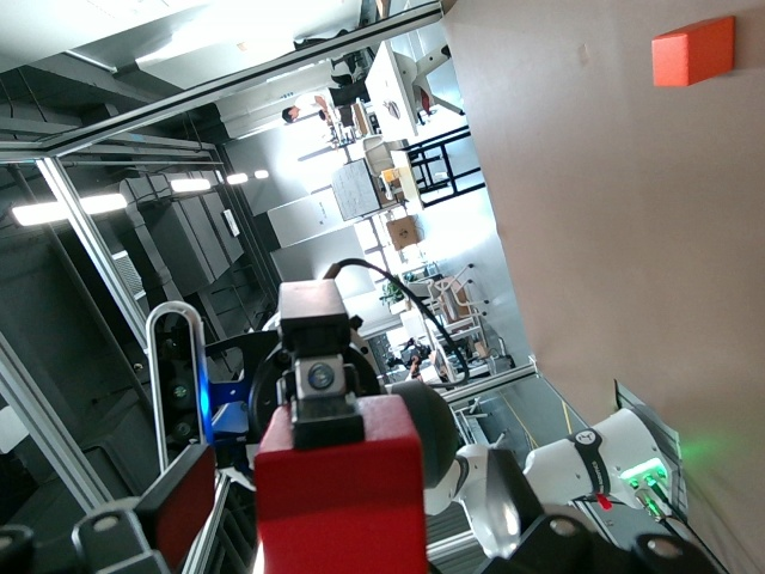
tool-frame move to the red block near column 341, row 511:
left 0.002 meters, down 0.002 meters and back 0.030 meters
